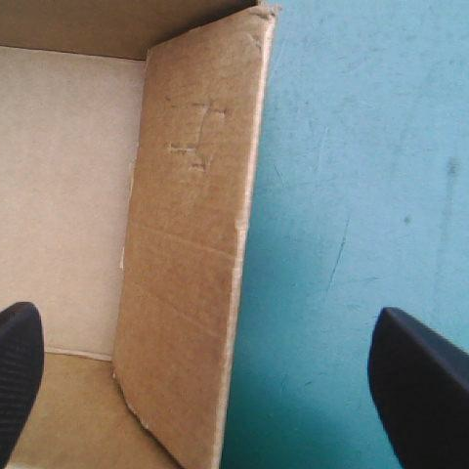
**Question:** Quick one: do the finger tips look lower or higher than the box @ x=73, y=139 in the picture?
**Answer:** Lower.

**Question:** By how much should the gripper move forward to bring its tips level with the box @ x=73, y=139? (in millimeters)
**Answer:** 182 millimeters.

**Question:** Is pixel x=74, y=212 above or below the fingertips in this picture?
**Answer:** Above.

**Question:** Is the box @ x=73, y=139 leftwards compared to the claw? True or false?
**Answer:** True.

